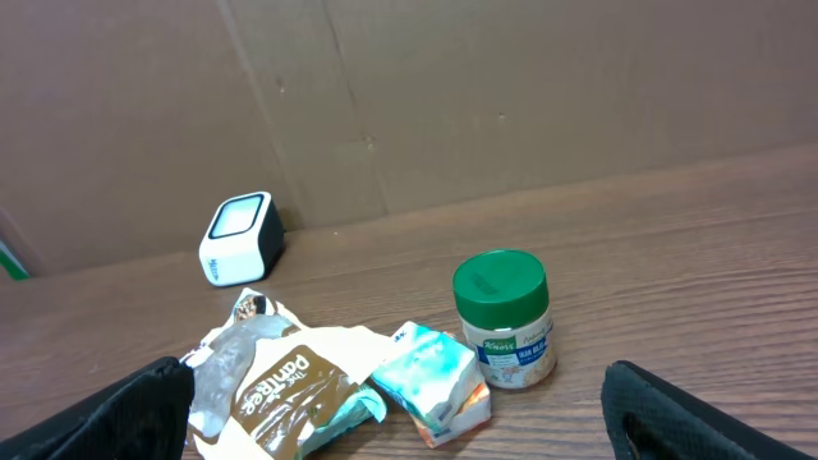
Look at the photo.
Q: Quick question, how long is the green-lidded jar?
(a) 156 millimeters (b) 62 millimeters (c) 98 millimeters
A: (c) 98 millimeters
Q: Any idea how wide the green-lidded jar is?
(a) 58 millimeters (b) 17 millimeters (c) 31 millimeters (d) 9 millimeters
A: (a) 58 millimeters
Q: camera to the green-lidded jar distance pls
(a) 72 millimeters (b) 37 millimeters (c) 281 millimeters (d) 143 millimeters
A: (c) 281 millimeters
